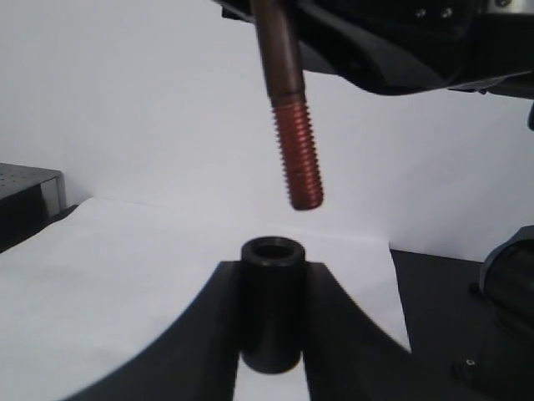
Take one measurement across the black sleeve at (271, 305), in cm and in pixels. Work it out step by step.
True span: about 3.6 cm
Opposite edges: (270, 373), (273, 236)
Span in the image = sqrt((273 - 270)^2 + (373 - 236)^2) = 137 px
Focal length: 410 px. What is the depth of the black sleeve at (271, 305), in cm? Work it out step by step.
Depth = focal length * true span / span in the image = 410 * 3.6 / 137 = 10.8 cm
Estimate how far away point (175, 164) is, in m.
0.74
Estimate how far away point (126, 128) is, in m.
0.73
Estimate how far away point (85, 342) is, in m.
0.46
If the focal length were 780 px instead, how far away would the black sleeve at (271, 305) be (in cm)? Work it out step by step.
Depth = focal length * true span / span in the image = 780 * 3.6 / 137 = 20.5 cm
